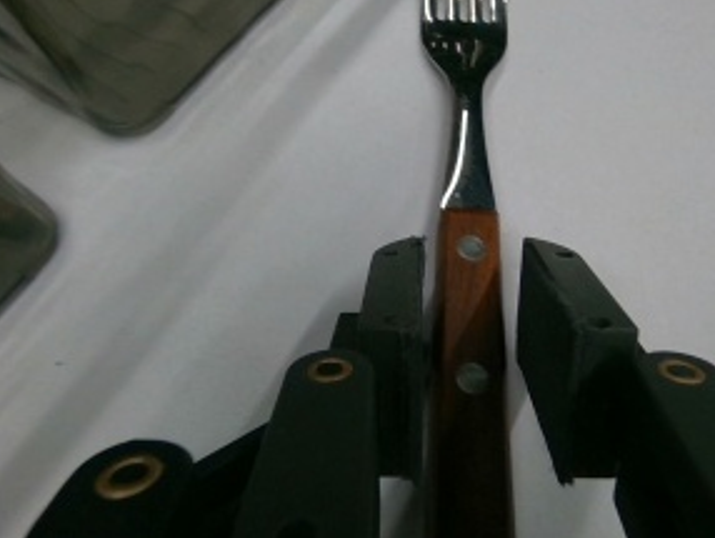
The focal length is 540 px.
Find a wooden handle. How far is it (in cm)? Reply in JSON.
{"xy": [471, 436], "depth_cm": 8.3}
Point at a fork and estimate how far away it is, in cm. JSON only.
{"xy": [463, 6], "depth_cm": 15.4}
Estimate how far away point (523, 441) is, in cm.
10.5
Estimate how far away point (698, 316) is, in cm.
11.8
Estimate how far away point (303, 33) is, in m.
0.151
